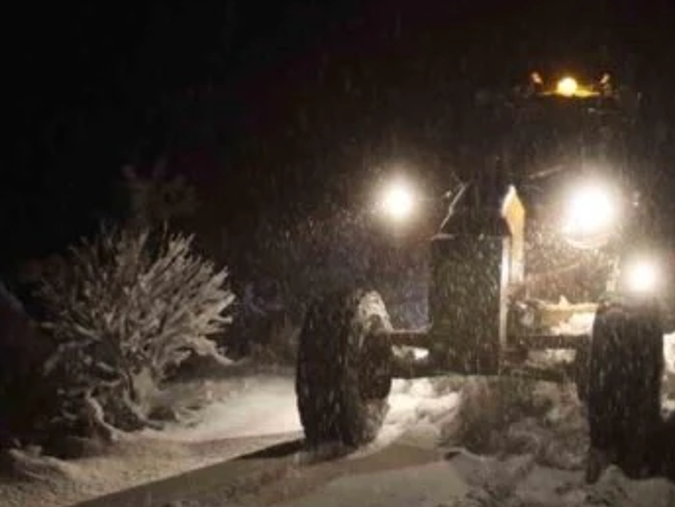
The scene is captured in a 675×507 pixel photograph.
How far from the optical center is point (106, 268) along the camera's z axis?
36.4ft

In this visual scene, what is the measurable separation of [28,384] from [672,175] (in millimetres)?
18484

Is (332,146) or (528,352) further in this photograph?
(332,146)

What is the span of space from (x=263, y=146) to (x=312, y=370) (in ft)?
75.8

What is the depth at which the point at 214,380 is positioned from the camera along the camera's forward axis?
13.8 meters

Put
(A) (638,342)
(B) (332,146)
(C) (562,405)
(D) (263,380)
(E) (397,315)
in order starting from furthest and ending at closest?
(B) (332,146), (E) (397,315), (D) (263,380), (C) (562,405), (A) (638,342)

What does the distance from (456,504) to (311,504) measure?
36.9 inches

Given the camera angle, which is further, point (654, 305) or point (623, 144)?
point (623, 144)

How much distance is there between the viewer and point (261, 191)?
29106 mm

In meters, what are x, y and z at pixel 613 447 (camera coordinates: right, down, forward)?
(2.07, 1.45, 8.56)

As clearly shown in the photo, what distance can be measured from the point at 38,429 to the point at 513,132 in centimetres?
526

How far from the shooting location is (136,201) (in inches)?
621

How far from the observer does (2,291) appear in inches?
581

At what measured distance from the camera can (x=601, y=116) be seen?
1095 cm

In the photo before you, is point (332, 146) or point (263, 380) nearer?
point (263, 380)

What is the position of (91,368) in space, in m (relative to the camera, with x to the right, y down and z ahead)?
(-2.28, 1.06, 10.67)

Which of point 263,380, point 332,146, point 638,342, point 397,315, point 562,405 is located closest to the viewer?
point 638,342

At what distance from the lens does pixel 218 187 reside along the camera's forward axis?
29.0m

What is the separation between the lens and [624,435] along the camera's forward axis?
334 inches

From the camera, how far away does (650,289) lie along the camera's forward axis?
10.0 metres

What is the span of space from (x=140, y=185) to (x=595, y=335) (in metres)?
8.78

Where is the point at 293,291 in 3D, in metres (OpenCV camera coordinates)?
(-0.79, 0.69, 20.68)

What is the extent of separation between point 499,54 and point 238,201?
1522cm
